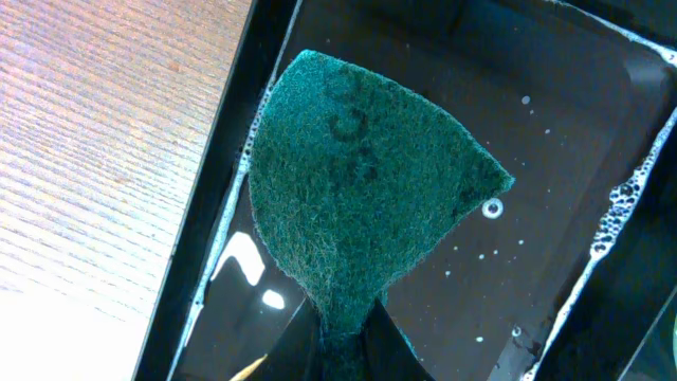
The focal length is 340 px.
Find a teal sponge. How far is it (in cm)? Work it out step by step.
Pixel: (372, 174)
Edge pixels: (270, 100), (421, 258)
Size in pixels = √((421 - 270)² + (258 - 100)²) = 219 px
Physical size ≈ 5.4 cm
Depth = focal length × physical size / size in pixels = 340 × 5.4 / 219 = 8.4 cm
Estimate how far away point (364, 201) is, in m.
0.08
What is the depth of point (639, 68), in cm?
15.0
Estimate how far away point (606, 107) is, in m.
0.15
